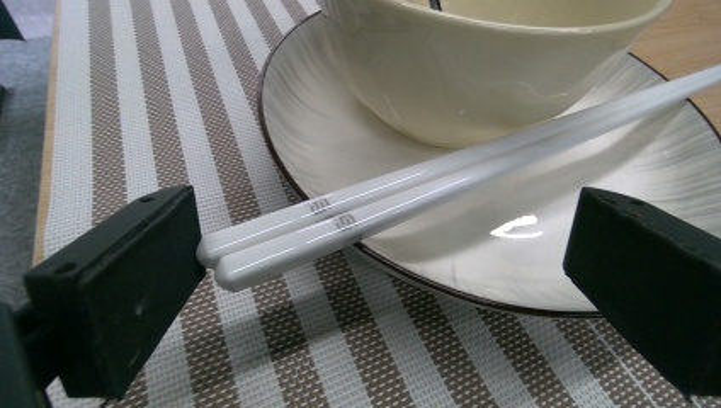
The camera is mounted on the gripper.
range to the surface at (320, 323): 0.117 m
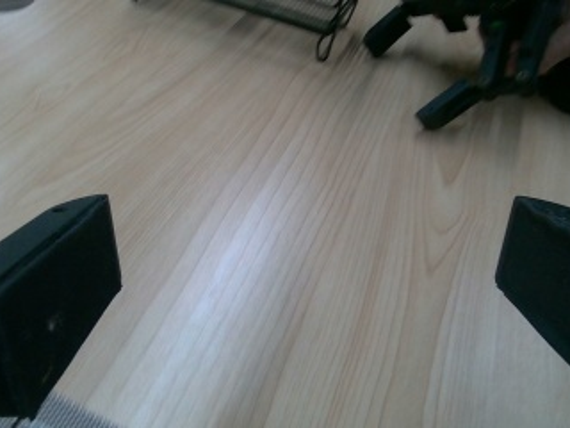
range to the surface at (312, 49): 0.343 m
